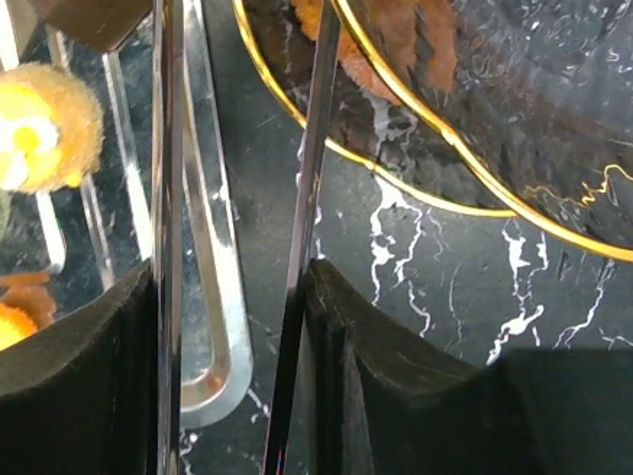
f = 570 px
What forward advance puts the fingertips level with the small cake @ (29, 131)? Around 81 millimeters.
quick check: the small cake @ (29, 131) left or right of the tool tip Left.
